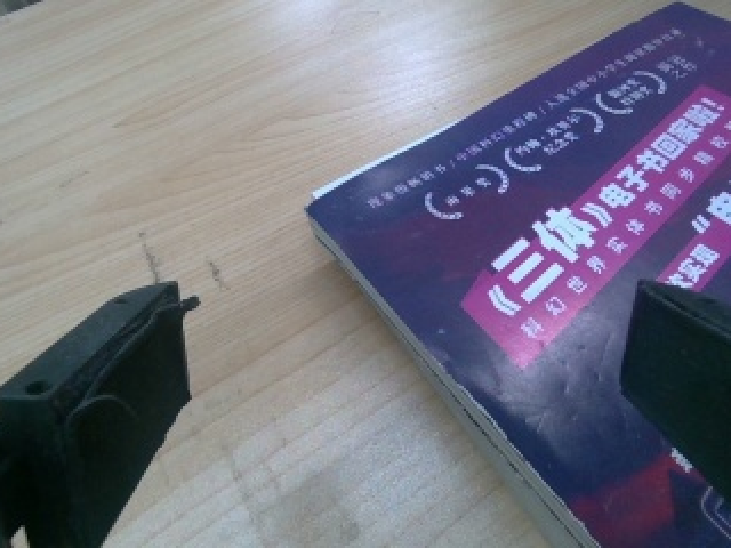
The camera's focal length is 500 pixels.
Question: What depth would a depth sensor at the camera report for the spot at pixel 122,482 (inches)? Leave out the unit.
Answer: 2.8

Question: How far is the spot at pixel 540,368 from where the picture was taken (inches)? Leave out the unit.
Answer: 5.0

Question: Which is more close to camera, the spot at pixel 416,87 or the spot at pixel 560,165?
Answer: spot at pixel 560,165

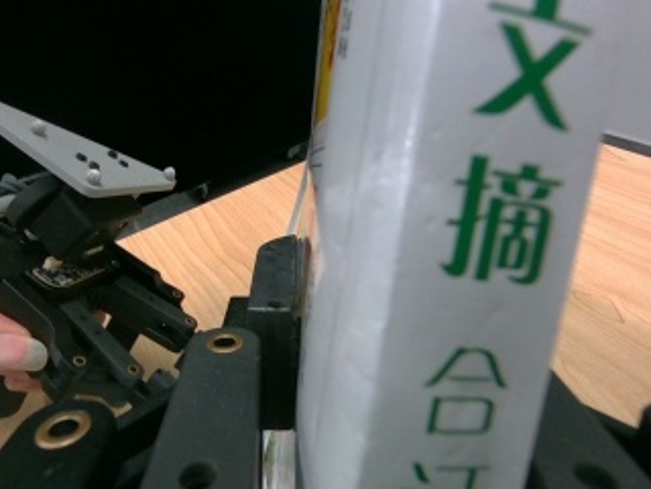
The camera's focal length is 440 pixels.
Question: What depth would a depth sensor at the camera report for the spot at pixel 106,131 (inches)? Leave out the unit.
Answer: 47.8

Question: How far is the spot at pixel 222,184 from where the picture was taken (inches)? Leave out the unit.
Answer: 63.0

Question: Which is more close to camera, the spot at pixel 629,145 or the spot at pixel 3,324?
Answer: spot at pixel 3,324

